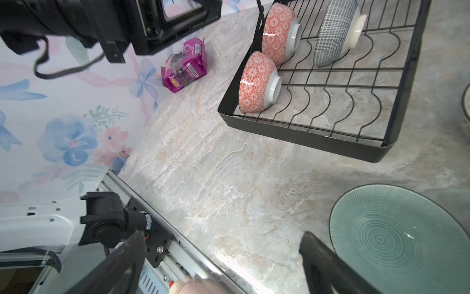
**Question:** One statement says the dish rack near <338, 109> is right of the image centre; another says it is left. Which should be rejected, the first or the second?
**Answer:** the second

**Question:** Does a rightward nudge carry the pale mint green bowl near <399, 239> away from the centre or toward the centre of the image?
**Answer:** away from the centre

